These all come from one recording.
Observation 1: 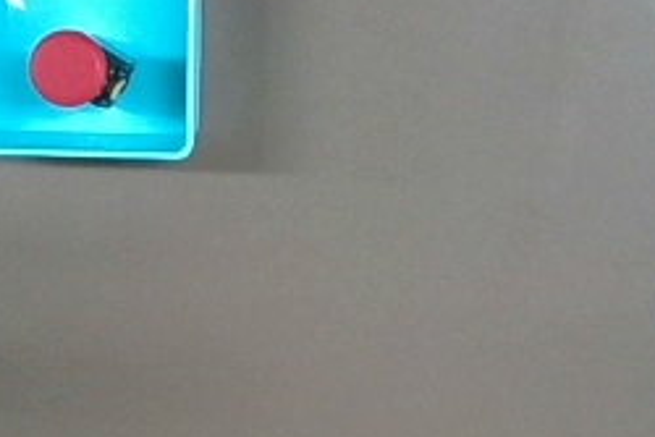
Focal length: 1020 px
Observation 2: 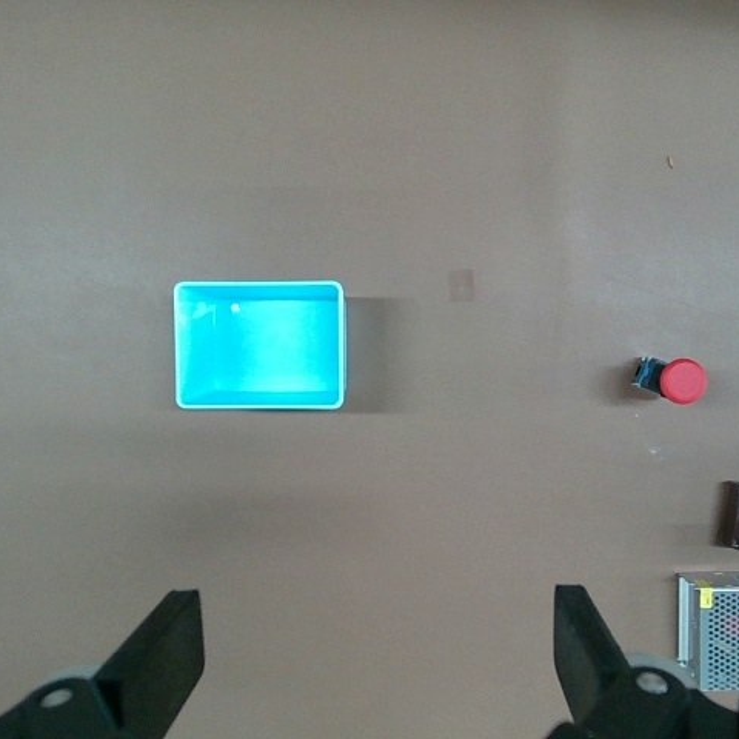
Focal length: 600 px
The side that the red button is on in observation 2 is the right.
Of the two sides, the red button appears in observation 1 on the left.
